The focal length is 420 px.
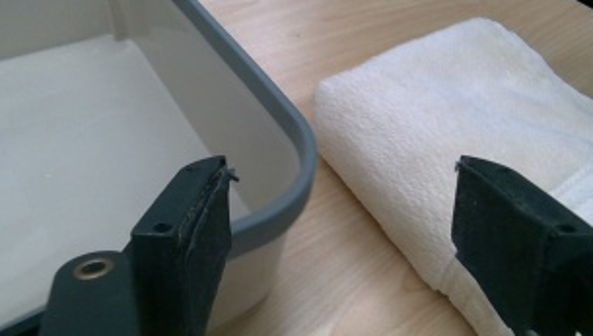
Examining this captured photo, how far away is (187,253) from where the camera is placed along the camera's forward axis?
73 millimetres

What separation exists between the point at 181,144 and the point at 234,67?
0.300 feet

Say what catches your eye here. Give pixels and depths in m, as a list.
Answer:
- grey-rimmed tub [294,138]: 0.163 m

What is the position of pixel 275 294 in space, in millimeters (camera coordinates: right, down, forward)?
(-11, 62, 209)

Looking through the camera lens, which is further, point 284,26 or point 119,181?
point 284,26

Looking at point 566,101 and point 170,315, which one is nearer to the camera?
point 170,315

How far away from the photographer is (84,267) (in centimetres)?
6.7

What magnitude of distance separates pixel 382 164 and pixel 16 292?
0.613 feet

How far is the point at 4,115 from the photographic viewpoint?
268 mm

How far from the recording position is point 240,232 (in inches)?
5.03

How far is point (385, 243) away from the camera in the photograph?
0.233m

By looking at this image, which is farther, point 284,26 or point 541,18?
point 541,18

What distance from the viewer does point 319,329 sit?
200 mm

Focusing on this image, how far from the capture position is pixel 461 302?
0.196m

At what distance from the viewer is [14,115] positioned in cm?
26.9

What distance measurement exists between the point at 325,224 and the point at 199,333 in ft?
0.536

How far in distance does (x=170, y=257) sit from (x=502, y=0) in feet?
1.538

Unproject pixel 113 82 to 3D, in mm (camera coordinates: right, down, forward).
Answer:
(-129, -60, 296)
